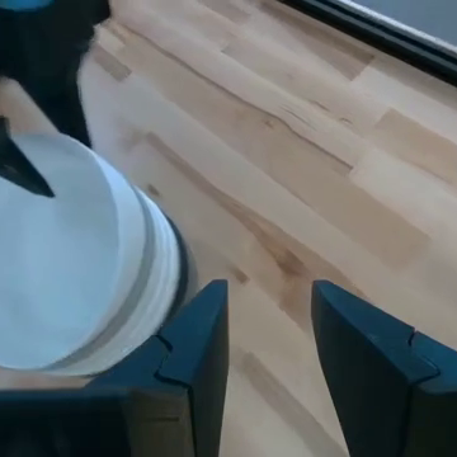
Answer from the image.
Under 20 cm from my fingertips to the white bowl seen at column 46, row 253?
Answer:
nope
